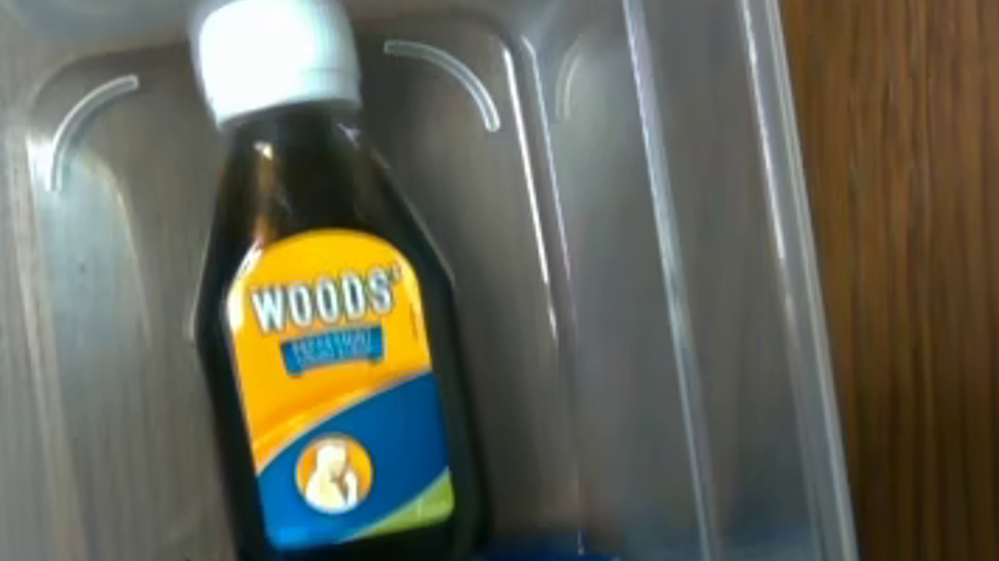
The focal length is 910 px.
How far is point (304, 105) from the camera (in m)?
0.172
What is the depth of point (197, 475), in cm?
20.3
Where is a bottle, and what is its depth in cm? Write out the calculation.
Position in the image: (326, 290)
Edge pixels: (198, 305), (442, 266)
Size in pixels = √((442 - 198)² + (305 - 266)²) = 247 px
Physical size ≈ 4.7 cm
Distance = focal length · physical size / size in pixels = 910 · 4.7 / 247 = 17.3 cm
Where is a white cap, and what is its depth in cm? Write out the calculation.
Position in the image: (270, 35)
Edge pixels: (196, 65), (351, 40)
Size in pixels = √((351 - 196)² + (65 - 40)²) = 157 px
Physical size ≈ 3.1 cm
Distance = focal length · physical size / size in pixels = 910 · 3.1 / 157 = 18.0 cm
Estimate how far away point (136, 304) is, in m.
0.202
